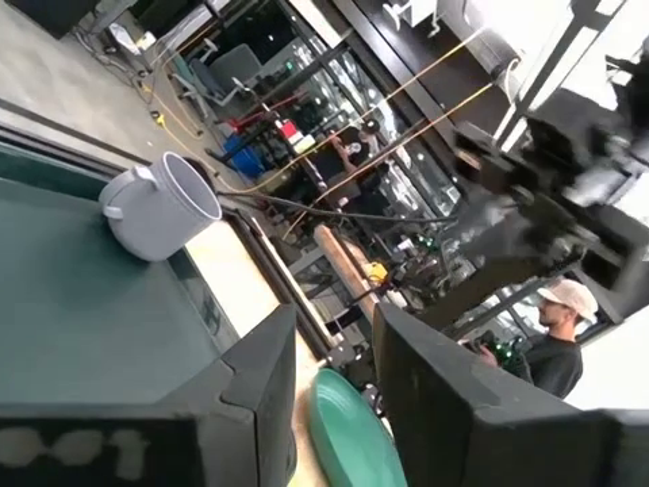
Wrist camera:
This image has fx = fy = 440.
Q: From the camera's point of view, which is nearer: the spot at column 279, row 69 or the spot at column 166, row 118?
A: spot at column 166, row 118
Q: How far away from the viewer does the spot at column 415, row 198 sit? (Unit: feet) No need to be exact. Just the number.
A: 14
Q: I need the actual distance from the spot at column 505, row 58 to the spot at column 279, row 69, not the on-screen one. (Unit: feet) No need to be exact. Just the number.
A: 8
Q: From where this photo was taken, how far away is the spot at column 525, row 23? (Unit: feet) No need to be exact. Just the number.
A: 12
